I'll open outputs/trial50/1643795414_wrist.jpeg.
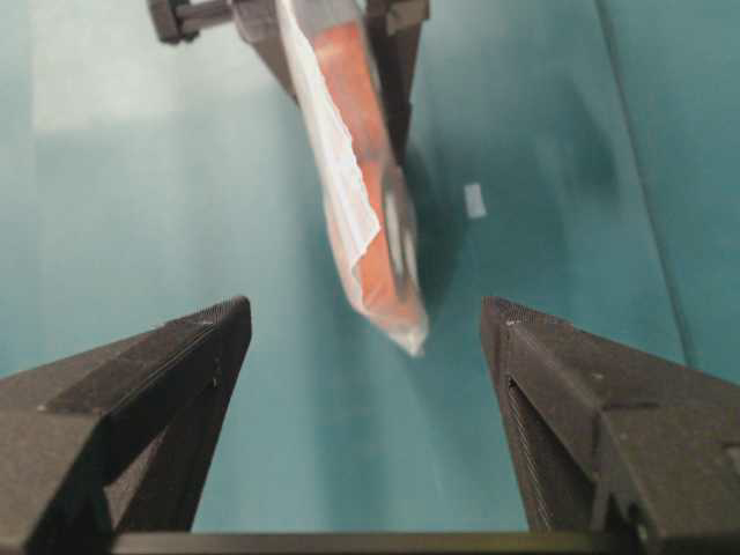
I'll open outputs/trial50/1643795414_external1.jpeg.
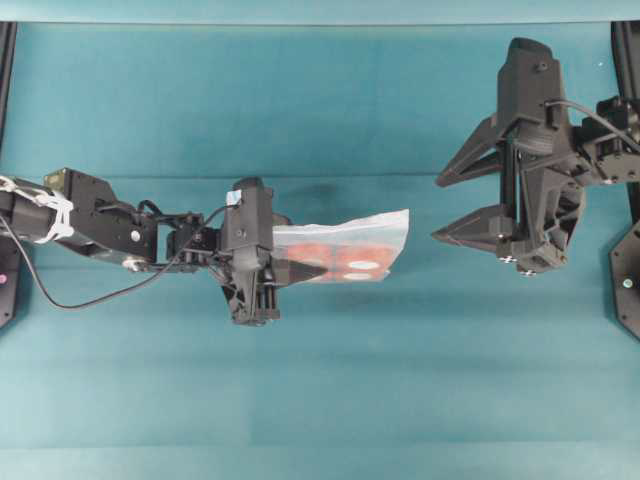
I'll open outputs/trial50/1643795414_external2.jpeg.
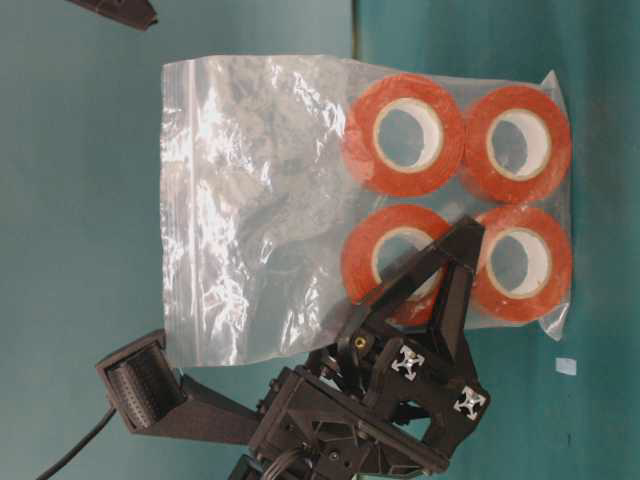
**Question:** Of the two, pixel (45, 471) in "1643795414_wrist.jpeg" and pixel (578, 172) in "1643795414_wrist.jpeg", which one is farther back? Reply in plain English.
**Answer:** Pixel (578, 172) in "1643795414_wrist.jpeg", I'd say.

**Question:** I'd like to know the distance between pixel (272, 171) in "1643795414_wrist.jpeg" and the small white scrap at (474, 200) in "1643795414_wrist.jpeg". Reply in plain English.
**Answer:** They're about 11.4 cm apart.

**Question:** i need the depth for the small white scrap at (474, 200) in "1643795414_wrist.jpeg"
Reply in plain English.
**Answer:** Maybe 39.9 cm.

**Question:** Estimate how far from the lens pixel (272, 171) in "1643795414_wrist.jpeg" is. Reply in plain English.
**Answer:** 42.1 cm or so.

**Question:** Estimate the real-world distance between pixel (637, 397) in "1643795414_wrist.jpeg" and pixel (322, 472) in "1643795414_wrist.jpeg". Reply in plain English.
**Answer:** The distance is about 30.2 cm.

